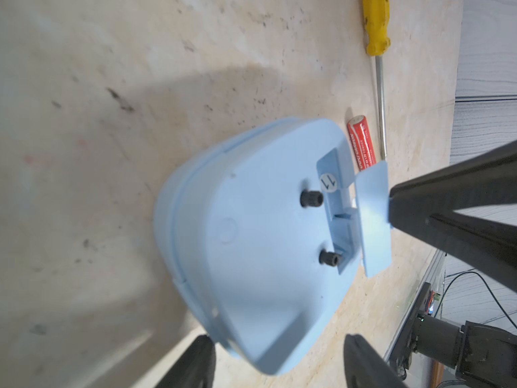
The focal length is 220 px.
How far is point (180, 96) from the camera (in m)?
0.08
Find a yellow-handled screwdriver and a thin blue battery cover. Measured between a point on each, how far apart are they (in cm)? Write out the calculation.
Yellow-handled screwdriver: at (377, 28), depth ≈ 16.3 cm
Thin blue battery cover: at (374, 215), depth ≈ 9.2 cm
Difference across the image ≈ 13.1 cm
Depth difference = 16.3 - 9.2 = 7.1 cm
Straight-line distance = √(difference across the image² + depth difference²) = √(13.1² + 7.1²) = 14.9 cm
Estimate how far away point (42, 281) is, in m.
0.07
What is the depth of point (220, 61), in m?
0.09
